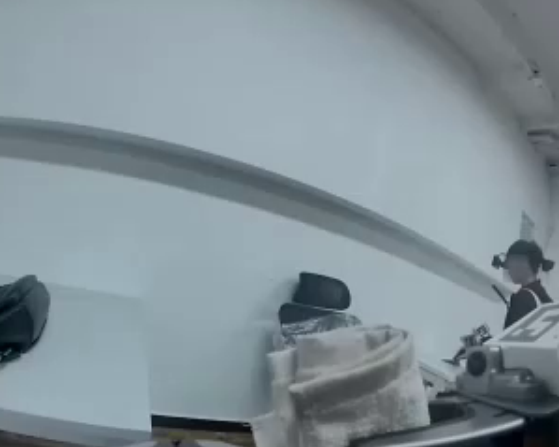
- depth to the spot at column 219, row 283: 1.399 meters.
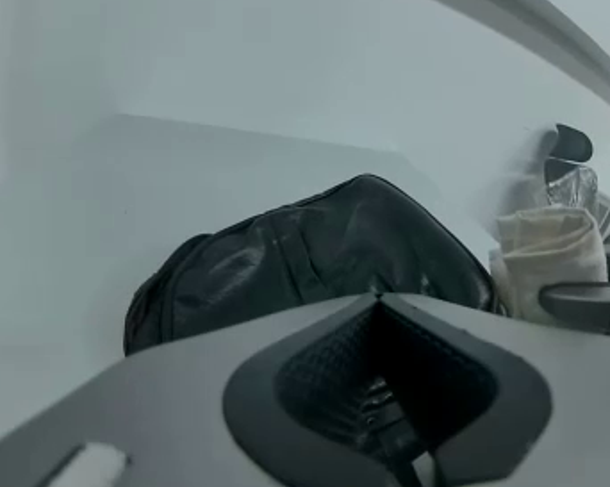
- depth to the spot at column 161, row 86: 0.727 meters.
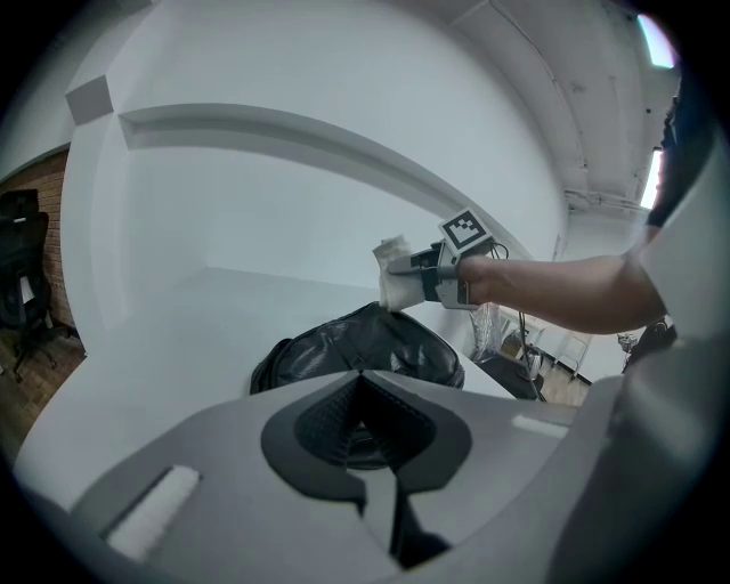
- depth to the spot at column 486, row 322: 1.161 meters.
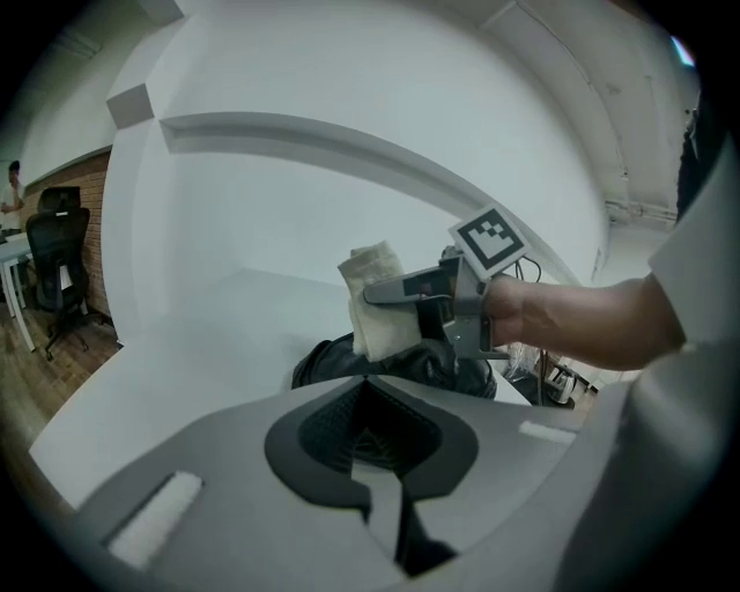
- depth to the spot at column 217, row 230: 0.706 meters.
